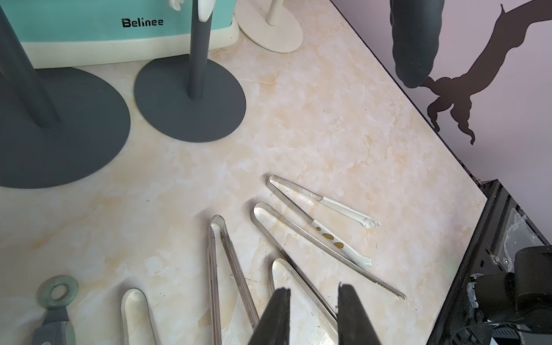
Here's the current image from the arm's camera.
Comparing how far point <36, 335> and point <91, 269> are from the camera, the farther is point <91, 269>.
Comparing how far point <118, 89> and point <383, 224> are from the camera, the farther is point <383, 224>.
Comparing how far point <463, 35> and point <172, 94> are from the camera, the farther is point <463, 35>.
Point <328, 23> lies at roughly 22.3 inches from the camera.
